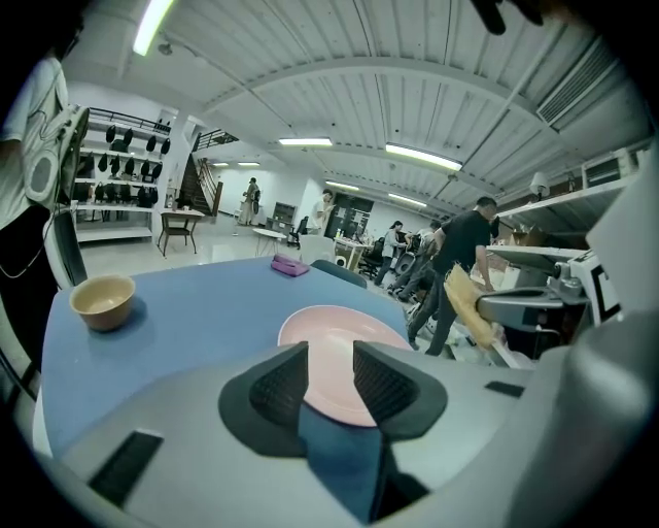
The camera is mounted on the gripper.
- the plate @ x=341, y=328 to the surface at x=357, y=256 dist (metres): 3.61
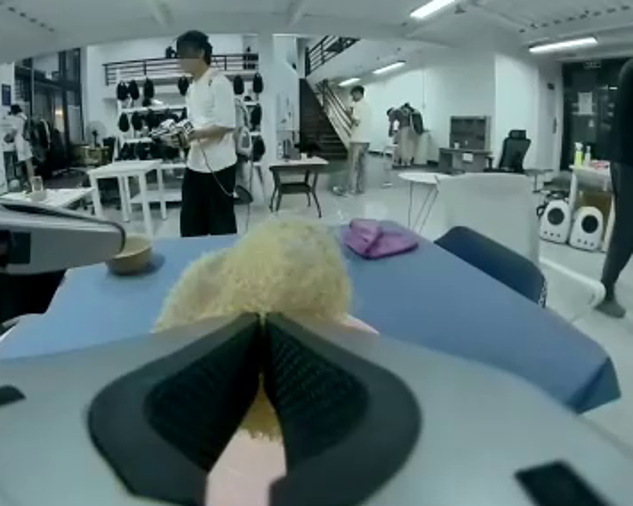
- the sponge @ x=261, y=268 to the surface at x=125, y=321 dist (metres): 0.33
